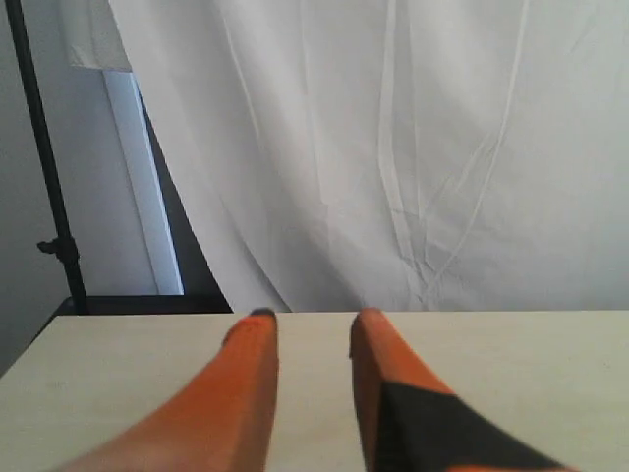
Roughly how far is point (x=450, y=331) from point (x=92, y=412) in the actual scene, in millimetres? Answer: It comes to 428 mm.
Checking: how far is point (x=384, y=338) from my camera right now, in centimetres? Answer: I'd say 10.0 cm.
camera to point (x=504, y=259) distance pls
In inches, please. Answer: It's about 30.0 in away.
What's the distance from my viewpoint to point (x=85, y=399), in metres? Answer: About 0.546 m.
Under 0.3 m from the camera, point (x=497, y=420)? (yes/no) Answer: no
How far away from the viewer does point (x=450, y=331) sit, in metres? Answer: The camera is 0.619 m from point (x=450, y=331).
